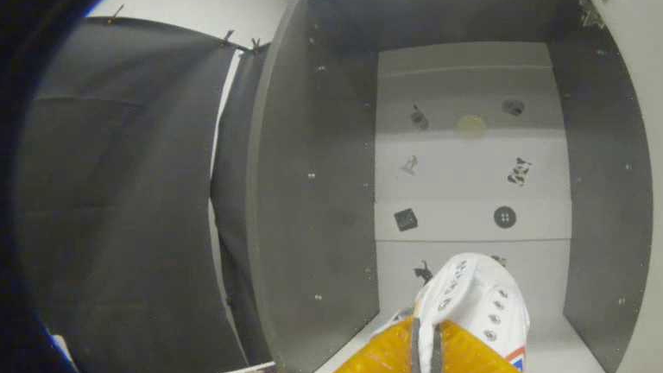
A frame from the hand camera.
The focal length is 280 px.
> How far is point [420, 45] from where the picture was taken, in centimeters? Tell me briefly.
The scene depth at point [420, 45] is 50.4 cm.
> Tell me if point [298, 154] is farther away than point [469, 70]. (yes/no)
No
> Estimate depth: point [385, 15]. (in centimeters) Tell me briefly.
Point [385, 15] appears at a camera distance of 38.0 cm.
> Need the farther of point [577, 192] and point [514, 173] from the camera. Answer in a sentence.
Between point [577, 192] and point [514, 173], the one lying at greater depth is point [514, 173].
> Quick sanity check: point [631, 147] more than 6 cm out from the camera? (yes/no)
Yes
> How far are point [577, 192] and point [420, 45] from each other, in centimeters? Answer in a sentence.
Measured point to point, point [577, 192] and point [420, 45] are 44.6 cm apart.
